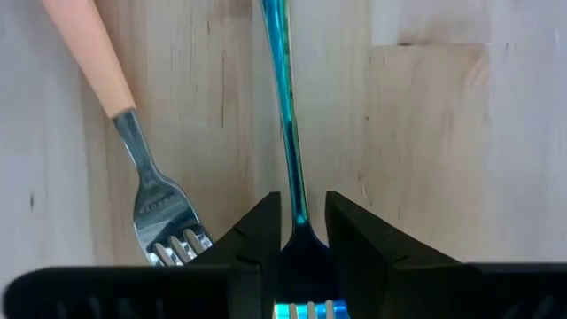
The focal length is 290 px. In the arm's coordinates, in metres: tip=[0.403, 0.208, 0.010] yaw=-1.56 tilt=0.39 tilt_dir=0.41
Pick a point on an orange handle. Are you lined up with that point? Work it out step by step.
Orange handle: at (73, 13)
Where the gripper would land: (310, 206)
Error right in the picture ≈ -0.089 m
Error up in the picture ≈ 0.073 m
Picture right, in the arm's axes = (cos(yaw), sin(yaw)) = (cos(-1.56), sin(-1.56)) = (0.011, -1.000)
Picture up, in the arm's axes = (-sin(yaw), cos(yaw)) = (1.000, 0.011)
Move = error right × picture right + error up × picture up = -0.089 × (0.011, -1.000) + 0.073 × (1.000, 0.011) = (0.072, 0.090) m
New position = tip + move = (0.403, 0.208) + (0.072, 0.090) = (0.475, 0.298) m
Length of the move = √(0.072² + 0.090²) = 0.115 m
Lined up (within 0.02 m)? 0.115 ≥ 0.02, so no
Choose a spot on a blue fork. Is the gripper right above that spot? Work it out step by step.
Blue fork: at (307, 284)
Where the gripper would land: (310, 206)
Error right in the picture ≈ 0.000 m
Error up in the picture ≈ -0.026 m
Picture right, in the arm's axes = (cos(yaw), sin(yaw)) = (cos(-1.56), sin(-1.56)) = (0.011, -1.000)
Picture up, in the arm's axes = (-sin(yaw), cos(yaw)) = (1.000, 0.011)
Move = error right × picture right + error up × picture up = 0.000 × (0.011, -1.000) + (-0.026) × (1.000, 0.011) = (-0.026, 0.000) m
New position = tip + move = (0.403, 0.208) + (-0.026, 0.000) = (0.377, 0.208) m
Length of the move = √((-0.026)² + 0.000²) = 0.026 m
Lined up (within 0.02 m)? 0.026 ≥ 0.02, so no
